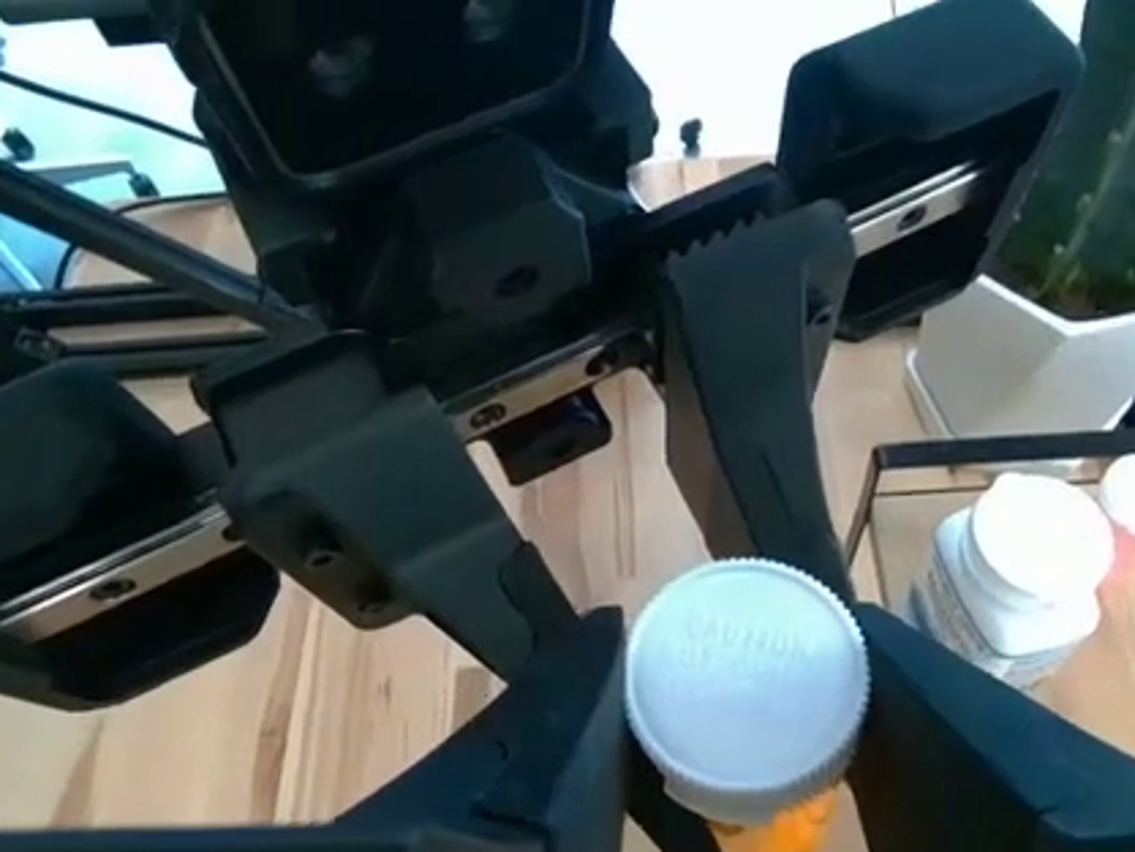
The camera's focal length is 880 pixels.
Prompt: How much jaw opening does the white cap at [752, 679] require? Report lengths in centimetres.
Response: The width of the white cap at [752, 679] is 2.6 cm.

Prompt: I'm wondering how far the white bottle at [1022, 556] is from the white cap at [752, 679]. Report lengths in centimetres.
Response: The white cap at [752, 679] and the white bottle at [1022, 556] sit about 18.0 cm from each other.

